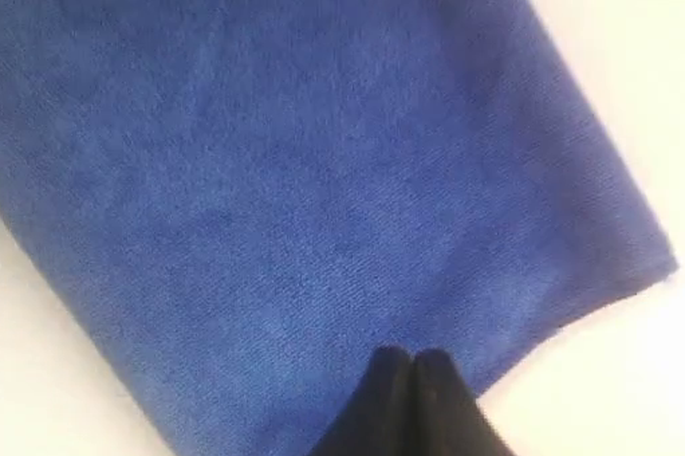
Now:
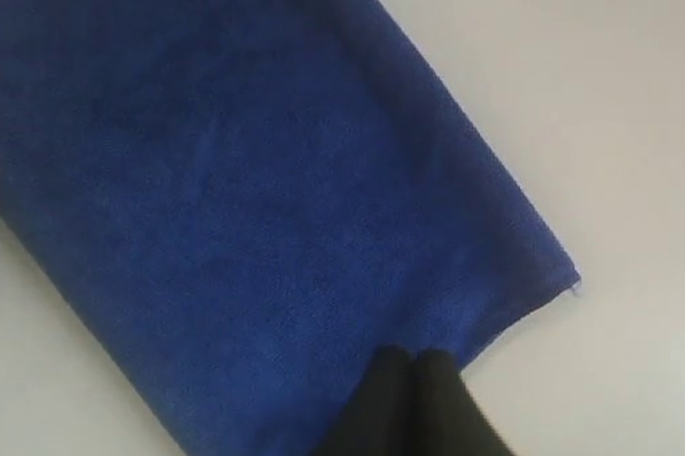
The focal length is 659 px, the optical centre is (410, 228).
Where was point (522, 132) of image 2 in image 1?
[614, 67]
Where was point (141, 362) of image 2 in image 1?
[116, 334]
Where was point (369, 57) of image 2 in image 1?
out of view
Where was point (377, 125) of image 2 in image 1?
[429, 48]
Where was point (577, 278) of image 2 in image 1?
[674, 266]
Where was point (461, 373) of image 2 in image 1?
[511, 368]
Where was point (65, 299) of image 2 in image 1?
[23, 249]
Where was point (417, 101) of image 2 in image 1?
[485, 18]
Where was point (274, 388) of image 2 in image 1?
[280, 376]
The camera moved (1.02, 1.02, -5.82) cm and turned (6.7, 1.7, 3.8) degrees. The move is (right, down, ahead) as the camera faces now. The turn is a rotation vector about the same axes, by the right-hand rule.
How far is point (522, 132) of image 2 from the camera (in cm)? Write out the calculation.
In image 1: (614, 67)
Lens distortion: small
Without the rotation = (614, 67) rotated by (-6.7, -1.7, -3.8) degrees = (580, 136)
Shift in x = 580 - 522 = 58 px
Pixels from centre = 580 - 410 = 170 px
Depth = (focal length · move right - pixels from centre · move ahead) / shift = (659 · 1.02 - 170 · (-5.82)) / 58 = (672.18 - (-989.4)) / 58 = 1661.58 / 58 = 28.6 cm
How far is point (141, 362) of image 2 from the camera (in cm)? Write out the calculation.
In image 1: (116, 334)
Lens distortion: small
Without the rotation = (116, 334) rotated by (-6.7, -1.7, -3.8) degrees = (94, 438)
Shift in y = 438 - 362 = 76 px
Pixels from centre = 438 - 228 = 210 px
Depth = (focal length · move down - pixels from centre · move ahead) / shift = (659 · 1.02 - 210 · (-5.82)) / 76 = (672.18 - (-1222.2)) / 76 = 1894.38 / 76 = 24.9 cm
